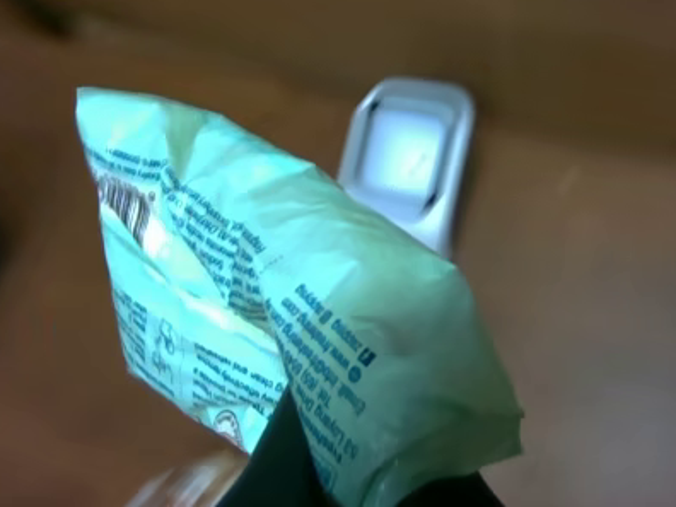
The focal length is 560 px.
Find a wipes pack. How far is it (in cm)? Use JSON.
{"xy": [284, 294], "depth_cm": 8.1}
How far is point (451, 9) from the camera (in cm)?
41.6
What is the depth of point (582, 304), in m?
0.408
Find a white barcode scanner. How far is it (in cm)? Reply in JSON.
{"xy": [412, 123], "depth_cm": 42.0}
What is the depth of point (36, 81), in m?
0.699
